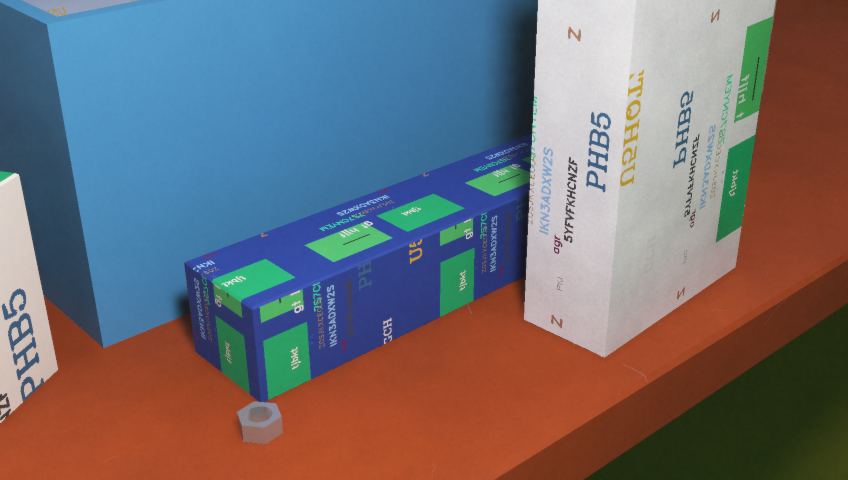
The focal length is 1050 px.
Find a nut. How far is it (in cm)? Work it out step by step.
Location: (259, 422)
Endpoints: (238, 424), (281, 420)
Span in pixels = √((281 - 238)² + (424 - 420)²) = 43 px
Physical span ≈ 1.4 cm
Depth = focal length × physical span / span in pixels = 1050 × 1.4 / 43 = 34.2 cm
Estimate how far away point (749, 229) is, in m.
0.464
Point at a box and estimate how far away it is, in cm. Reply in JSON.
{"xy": [361, 271], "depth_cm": 36.2}
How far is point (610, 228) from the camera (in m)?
0.353
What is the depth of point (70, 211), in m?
0.365
